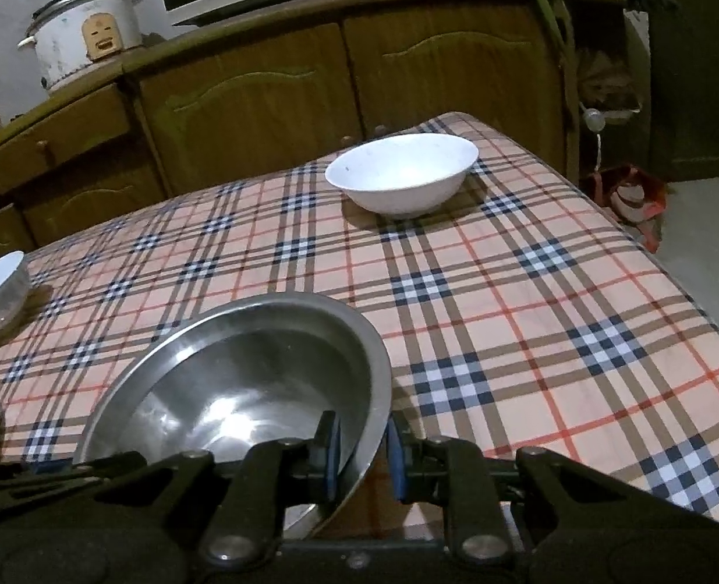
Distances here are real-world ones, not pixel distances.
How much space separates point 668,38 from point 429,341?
1509 mm

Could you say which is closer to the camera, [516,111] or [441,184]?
[441,184]

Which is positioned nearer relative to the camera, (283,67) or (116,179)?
(283,67)

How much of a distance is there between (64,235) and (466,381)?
2.971 ft

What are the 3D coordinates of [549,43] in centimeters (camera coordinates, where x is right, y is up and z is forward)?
(32.4, 43.2, 60.9)

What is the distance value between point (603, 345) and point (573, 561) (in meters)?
0.215

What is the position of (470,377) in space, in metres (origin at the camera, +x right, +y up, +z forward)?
(0.062, -0.047, 0.235)

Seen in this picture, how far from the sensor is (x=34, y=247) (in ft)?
2.555

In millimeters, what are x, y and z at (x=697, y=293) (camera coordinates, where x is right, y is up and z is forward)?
(837, 10, 837)

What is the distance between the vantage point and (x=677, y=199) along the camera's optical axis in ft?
3.912

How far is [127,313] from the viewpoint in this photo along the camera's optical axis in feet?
1.206

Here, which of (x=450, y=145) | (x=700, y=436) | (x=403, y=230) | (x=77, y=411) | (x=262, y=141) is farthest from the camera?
(x=262, y=141)

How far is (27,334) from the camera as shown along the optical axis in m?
0.382

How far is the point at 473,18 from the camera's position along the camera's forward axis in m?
0.591

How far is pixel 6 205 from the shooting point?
0.718 meters

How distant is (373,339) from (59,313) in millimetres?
407

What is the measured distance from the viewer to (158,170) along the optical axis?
0.729 metres

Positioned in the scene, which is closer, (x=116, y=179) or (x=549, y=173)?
(x=549, y=173)

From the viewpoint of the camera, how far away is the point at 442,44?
618mm

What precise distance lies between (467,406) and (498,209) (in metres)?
0.226

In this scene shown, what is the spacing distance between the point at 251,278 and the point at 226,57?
46.5 centimetres

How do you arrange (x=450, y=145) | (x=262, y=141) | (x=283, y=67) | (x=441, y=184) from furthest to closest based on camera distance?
(x=262, y=141), (x=283, y=67), (x=450, y=145), (x=441, y=184)

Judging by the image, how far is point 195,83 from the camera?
63.9 cm
